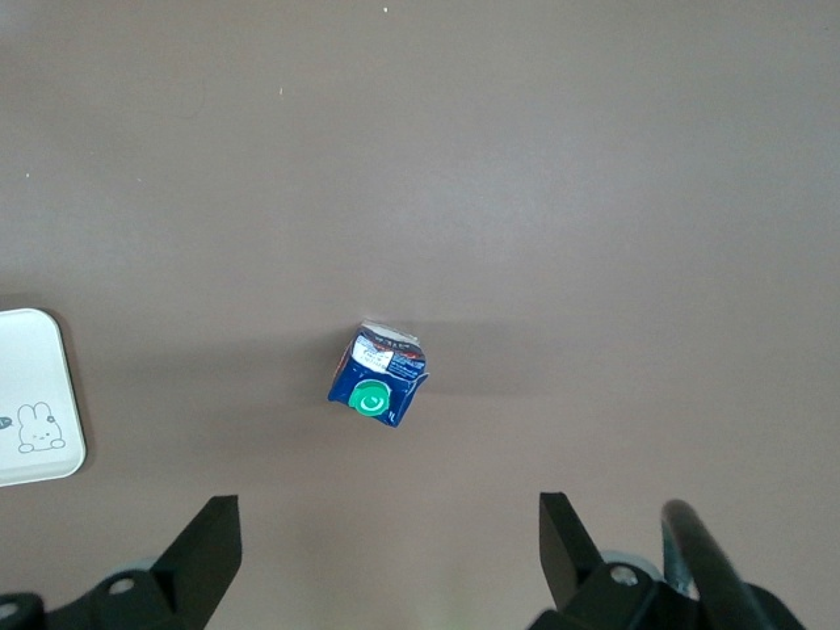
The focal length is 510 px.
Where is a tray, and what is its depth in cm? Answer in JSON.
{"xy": [38, 395], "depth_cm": 64.1}
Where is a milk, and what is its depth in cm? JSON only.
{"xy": [377, 378], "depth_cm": 44.2}
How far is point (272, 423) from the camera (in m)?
0.654
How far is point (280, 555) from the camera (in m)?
0.677
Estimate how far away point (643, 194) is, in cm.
62.4
